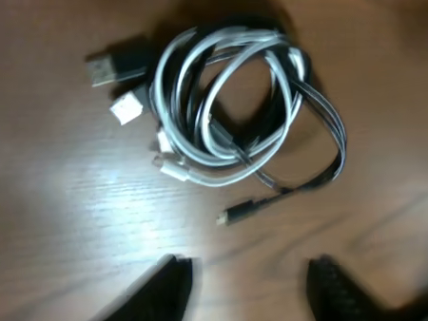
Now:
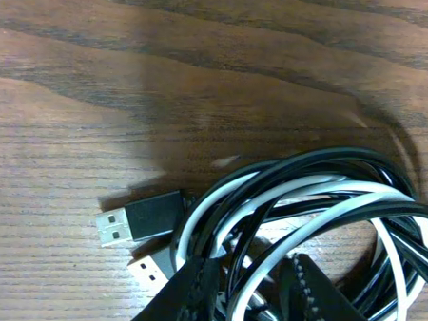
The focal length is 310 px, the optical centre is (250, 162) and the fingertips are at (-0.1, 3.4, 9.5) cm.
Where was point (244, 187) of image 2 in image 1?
[195, 36]
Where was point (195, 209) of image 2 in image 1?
[164, 51]
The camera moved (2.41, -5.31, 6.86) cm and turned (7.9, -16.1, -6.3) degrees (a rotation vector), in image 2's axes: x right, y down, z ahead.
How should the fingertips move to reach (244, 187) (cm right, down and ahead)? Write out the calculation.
In image 1: (195, 36)
Lens distortion: small
Without the rotation = (195, 36) rotated by (-7.9, 16.1, 6.3) degrees = (294, 84)
Shift in y = 84 − 187 = -103 px
Pixels from centre = 84 − 162 = -78 px
Depth = (focal length × move down − pixels from centre × move ahead) / shift = (310 × (-5.31) − (-78) × 6.86) / (-103) = (-1646.1 − (-535.08)) / (-103) = -1111.02 / (-103) = 10.8 cm
Right of the camera = (x − centre x) × depth / focal length = (244 − 250) × 10.8 / 310 = -0.2 cm
Down from the camera = (y − centre y) × depth / focal length = (187 − 162) × 10.8 / 310 = 0.9 cm
From the fingertips = (right, down, depth) − fingertips = (-0.2, 0.9, 10.8) − (-0.1, 3.4, 9.5) = (-0.1, -2.5, 1.3) cm
If I closed now, would that point be between the fingertips? no
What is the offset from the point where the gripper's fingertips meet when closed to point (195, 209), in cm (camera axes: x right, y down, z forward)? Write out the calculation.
In image 1: (164, 51)
Lens distortion: small
Without the rotation = (164, 51) rotated by (-7.9, 16.1, 6.3) degrees = (264, 97)
Shift in y = 97 − 209 = -112 px
Pixels from centre = 97 − 162 = -65 px
Depth = (focal length × move down − pixels from centre × move ahead) / shift = (310 × (-5.31) − (-65) × 6.86) / (-112) = (-1646.1 − (-445.9)) / (-112) = -1200.2 / (-112) = 10.7 cm
Right of the camera = (x − centre x) × depth / focal length = (195 − 250) × 10.7 / 310 = -1.9 cm
Down from the camera = (y − centre y) × depth / focal length = (209 − 162) × 10.7 / 310 = 1.6 cm
From the fingertips = (right, down, depth) − fingertips = (-1.9, 1.6, 10.7) − (-0.1, 3.4, 9.5) = (-1.8, -1.8, 1.2) cm
If I closed now, would that point be between the fingertips? no
